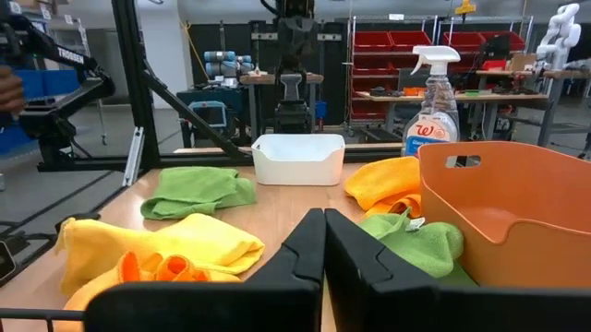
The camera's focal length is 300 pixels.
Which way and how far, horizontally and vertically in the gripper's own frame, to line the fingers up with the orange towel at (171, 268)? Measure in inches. You'd move 4.6 in to the left and 4.4 in down.
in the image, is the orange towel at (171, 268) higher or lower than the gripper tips In the image, the orange towel at (171, 268) appears lower than the gripper tips.
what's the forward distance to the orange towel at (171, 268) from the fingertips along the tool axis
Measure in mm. It's 108 mm.
